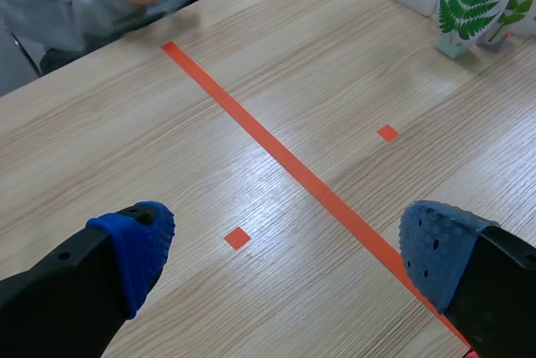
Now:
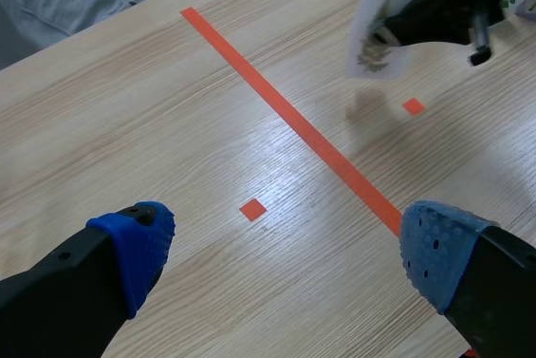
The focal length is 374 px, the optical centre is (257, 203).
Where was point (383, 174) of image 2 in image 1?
[362, 198]
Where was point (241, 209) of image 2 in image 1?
[225, 238]
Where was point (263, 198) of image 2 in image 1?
[247, 227]
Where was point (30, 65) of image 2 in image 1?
[12, 101]
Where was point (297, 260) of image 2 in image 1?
[282, 287]
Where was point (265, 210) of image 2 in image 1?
[249, 238]
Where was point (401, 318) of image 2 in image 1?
[386, 340]
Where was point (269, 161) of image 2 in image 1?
[252, 190]
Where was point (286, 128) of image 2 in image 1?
[267, 157]
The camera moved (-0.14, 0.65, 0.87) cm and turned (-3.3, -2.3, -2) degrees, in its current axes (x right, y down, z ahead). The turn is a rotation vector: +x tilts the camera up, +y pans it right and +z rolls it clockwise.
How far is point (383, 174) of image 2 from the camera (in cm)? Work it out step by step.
Match in image 1: (362, 198)
Lens distortion: small
Without the rotation = (362, 198) rotated by (3.3, 2.3, 2) degrees = (379, 180)
Disparity in y = 180 − 174 = 6 px, too small to triangulate
Depth ≈ 37.8 cm
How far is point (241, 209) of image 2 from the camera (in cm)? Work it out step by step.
Match in image 1: (225, 238)
Lens distortion: small
Without the rotation = (225, 238) rotated by (3.3, 2.3, 2) degrees = (239, 215)
Disparity in y = 215 − 209 = 6 px, too small to triangulate
Depth ≈ 37.4 cm
